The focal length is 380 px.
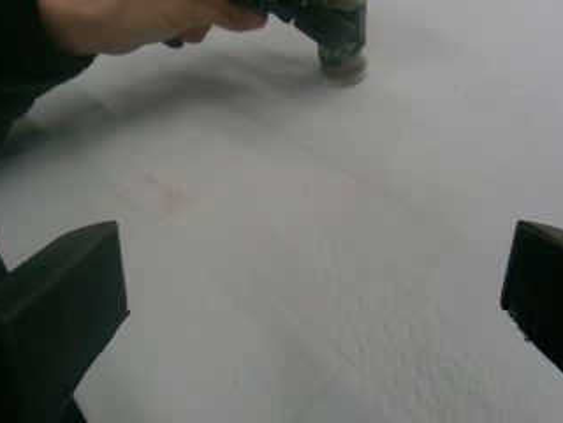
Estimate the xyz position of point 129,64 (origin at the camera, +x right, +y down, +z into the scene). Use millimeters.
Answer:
(-154, -149, 384)

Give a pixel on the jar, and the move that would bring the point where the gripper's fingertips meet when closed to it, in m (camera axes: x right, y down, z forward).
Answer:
(342,55), offset (0.038, -0.124, 0.175)

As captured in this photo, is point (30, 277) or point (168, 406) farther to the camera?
point (168, 406)

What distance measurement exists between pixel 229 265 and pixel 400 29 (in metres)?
0.275

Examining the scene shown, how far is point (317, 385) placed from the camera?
17.9 centimetres

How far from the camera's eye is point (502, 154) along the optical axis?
0.807 feet

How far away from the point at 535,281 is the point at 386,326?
115 millimetres

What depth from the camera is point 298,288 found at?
0.689 ft

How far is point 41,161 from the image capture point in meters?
0.311

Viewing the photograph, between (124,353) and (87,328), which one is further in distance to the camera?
(124,353)

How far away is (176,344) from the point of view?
0.660ft

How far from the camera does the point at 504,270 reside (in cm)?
19.9

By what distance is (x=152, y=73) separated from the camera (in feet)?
1.210

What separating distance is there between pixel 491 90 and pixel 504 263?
0.148 meters

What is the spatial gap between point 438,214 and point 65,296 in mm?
206

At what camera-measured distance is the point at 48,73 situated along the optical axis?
0.274m

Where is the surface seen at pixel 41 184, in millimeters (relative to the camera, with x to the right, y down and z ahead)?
(-187, -21, 294)
